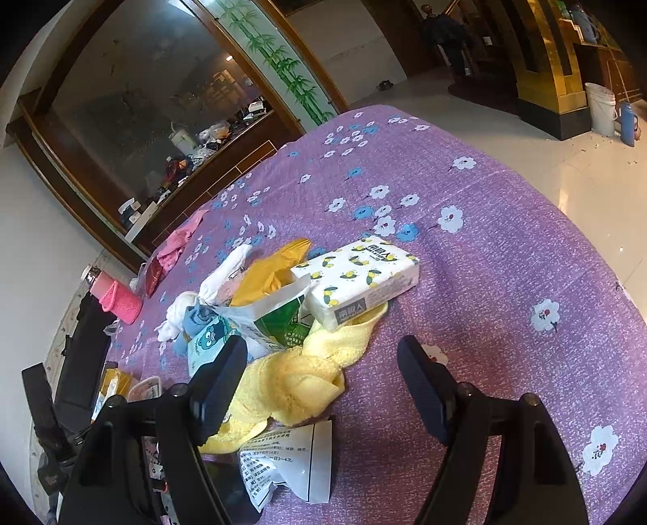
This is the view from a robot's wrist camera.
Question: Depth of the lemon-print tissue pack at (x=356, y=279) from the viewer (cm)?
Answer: 14.6cm.

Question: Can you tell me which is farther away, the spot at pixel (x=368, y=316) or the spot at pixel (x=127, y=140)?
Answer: The spot at pixel (x=127, y=140).

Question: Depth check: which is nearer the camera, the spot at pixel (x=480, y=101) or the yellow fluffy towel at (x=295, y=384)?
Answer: The yellow fluffy towel at (x=295, y=384).

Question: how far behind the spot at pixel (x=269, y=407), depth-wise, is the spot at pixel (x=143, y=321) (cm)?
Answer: 31.2cm.

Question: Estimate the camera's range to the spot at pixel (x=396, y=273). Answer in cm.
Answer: 14.8cm.

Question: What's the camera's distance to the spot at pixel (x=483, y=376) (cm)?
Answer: 10.4cm.

